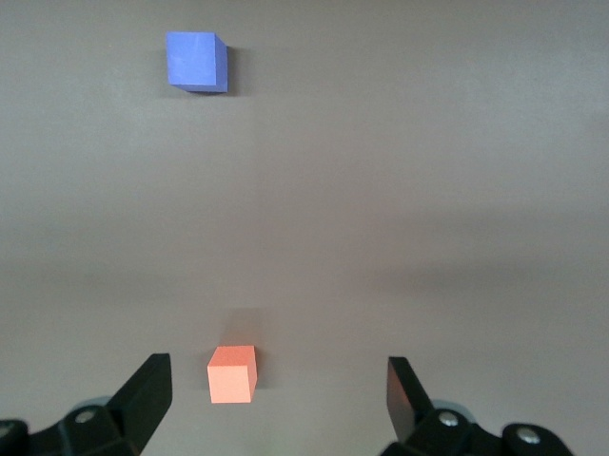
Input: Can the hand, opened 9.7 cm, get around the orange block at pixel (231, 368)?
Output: Yep.
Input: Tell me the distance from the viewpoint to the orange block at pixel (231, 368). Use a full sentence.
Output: The orange block at pixel (231, 368) appears at a camera distance of 54.3 cm.
